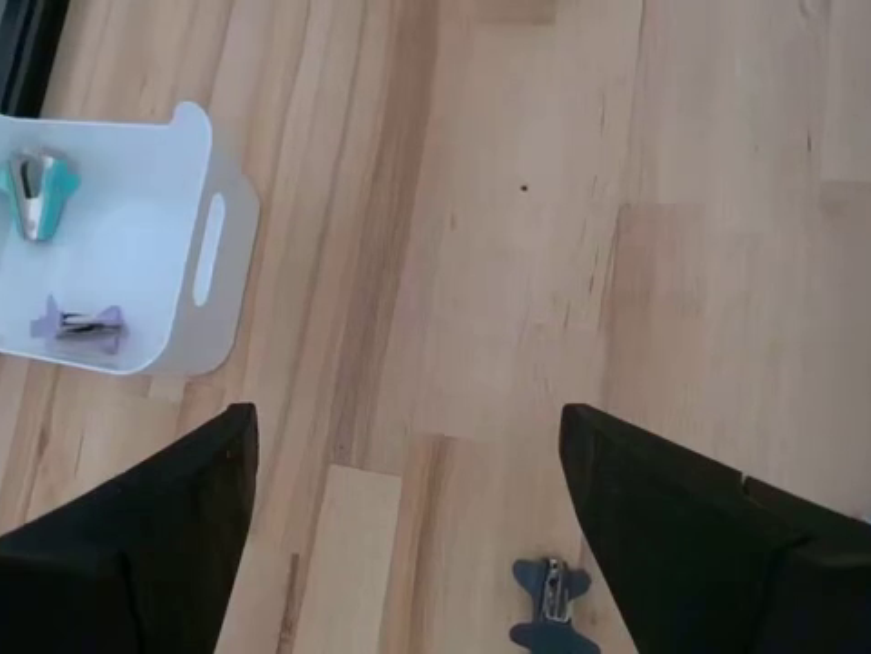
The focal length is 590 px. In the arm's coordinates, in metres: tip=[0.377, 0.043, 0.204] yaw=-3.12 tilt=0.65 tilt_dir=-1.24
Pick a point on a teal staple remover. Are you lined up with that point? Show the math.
Teal staple remover: at (37, 180)
Where the gripper would land if lowered straight down: (475, 471)
Gap right in the picture: about -0.265 m
Gap up in the picture: about 0.184 m
Picture right, in the arm's axes = (cos(yaw), sin(yaw)) = (cos(-3.12), sin(-3.12)) = (-1.000, -0.022)
Picture up, in the arm's axes = (-sin(yaw), cos(yaw)) = (0.022, -1.000)
Move = gap right * picture right + gap up * picture up = -0.265 * (-1.000, -0.022) + 0.184 * (0.022, -1.000) = (0.269, -0.178) m
Target = tip + move = (0.377, 0.043) + (0.269, -0.178) = (0.646, -0.135) m
Distance to move = sqrt(0.269^2 + (-0.178)^2) = 0.323 m
Lined up (within 0.02 m)? 0.323 >= 0.02, so no
